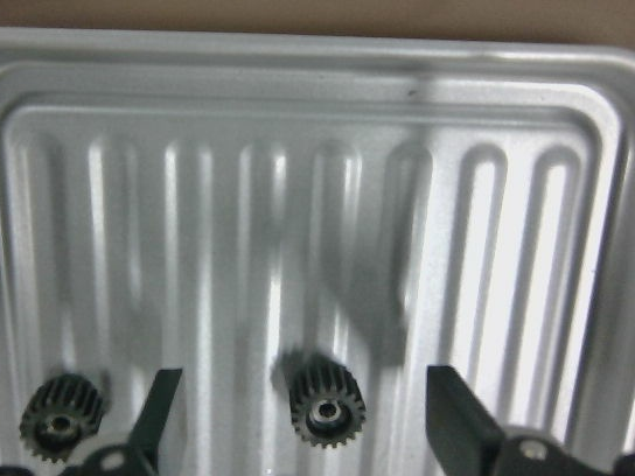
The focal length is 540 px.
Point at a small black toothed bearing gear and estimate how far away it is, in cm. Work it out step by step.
Pixel: (63, 414)
Endpoints: (37, 390), (80, 439)
Size in pixels = sqrt((80 - 37)**2 + (439 - 390)**2) = 65 px
Actual size ~ 1.9 cm
Distance = focal length * actual size / size in pixels = 540 * 1.9 / 65 = 15.8 cm
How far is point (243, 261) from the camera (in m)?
0.15
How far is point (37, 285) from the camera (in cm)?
15.5
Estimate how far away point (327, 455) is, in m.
0.17
